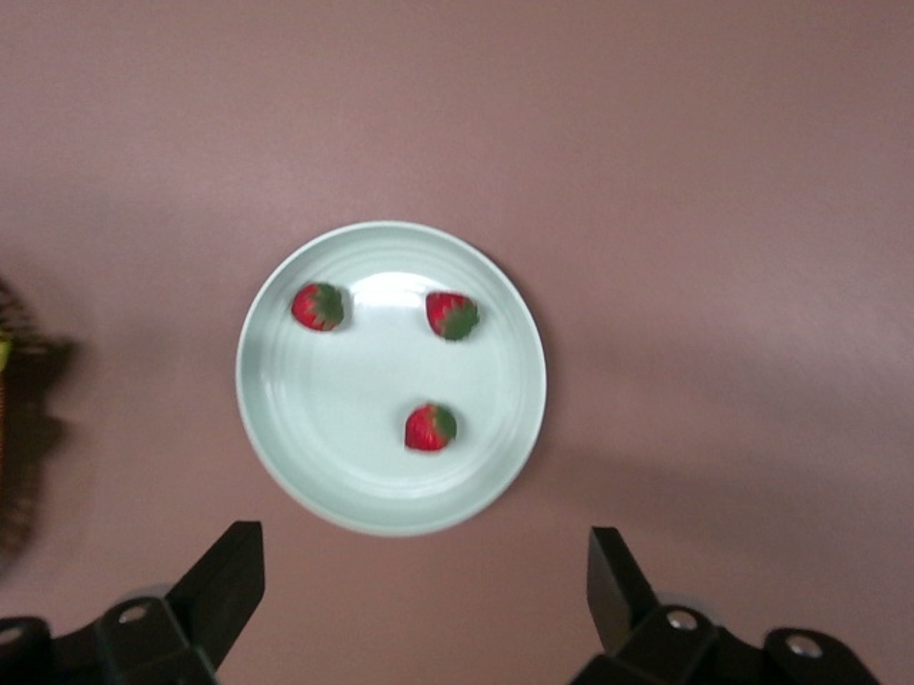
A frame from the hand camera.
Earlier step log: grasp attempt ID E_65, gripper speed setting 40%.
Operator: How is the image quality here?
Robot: Slightly soft and grainy, with some glare.
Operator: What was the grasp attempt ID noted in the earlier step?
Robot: The grasp attempt ID was E_65.
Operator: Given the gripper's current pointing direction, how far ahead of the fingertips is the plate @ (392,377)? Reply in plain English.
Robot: Around 21 centimetres to go.
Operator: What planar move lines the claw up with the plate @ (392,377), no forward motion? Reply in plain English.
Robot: Move 4 centimetres left and 2 centimetres up to align with the plate @ (392,377).
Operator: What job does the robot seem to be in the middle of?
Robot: It seems to be moving strawberries to or from a plate.
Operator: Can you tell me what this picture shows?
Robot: Three strawberries sit on a round, pale green plate on a pinkish-brown surface, with two black gripper fingers at the bottom and part of a brown woven-looking object at the left edge.
